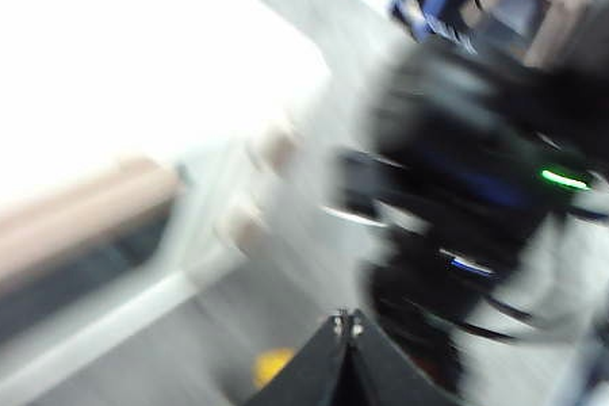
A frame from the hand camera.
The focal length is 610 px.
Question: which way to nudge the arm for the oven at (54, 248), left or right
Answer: The answer is left.

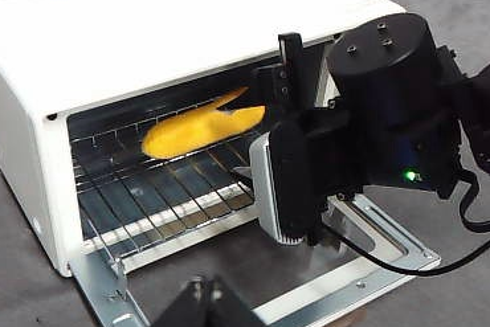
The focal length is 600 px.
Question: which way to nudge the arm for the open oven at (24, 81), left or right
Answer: The answer is left.

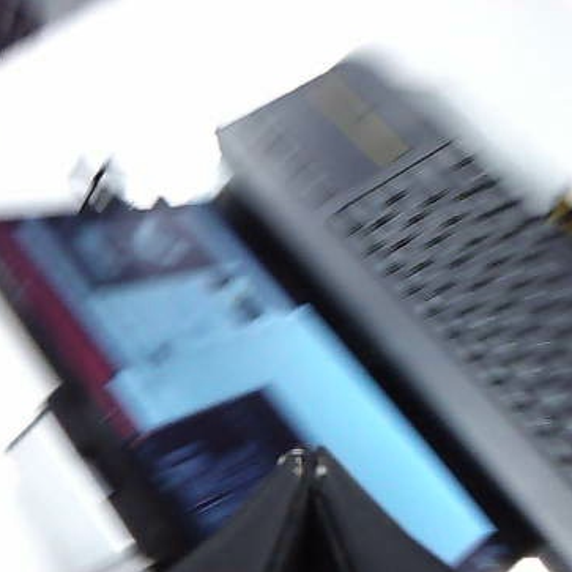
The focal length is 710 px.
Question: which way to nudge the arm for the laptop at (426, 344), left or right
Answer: The answer is right.

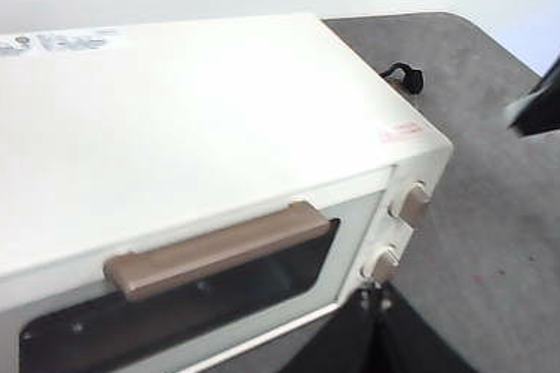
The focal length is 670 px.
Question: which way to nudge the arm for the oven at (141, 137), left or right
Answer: The answer is left.

